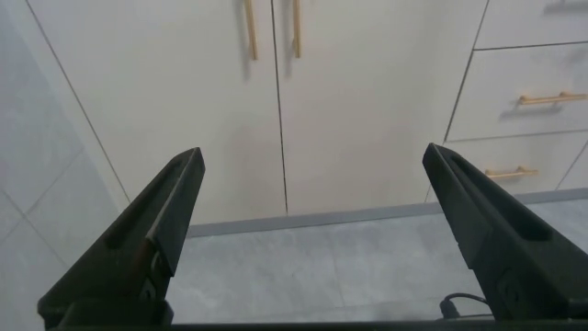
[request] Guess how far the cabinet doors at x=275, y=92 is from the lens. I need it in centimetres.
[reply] 61 cm
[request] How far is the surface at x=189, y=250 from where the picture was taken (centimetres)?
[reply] 88 cm
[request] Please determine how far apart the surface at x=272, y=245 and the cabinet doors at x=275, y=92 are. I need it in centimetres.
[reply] 47 cm
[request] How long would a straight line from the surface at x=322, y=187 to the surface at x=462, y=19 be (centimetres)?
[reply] 46 cm
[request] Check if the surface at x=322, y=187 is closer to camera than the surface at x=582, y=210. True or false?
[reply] true
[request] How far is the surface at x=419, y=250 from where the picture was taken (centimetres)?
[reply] 85 cm
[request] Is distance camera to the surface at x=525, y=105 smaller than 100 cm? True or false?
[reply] true
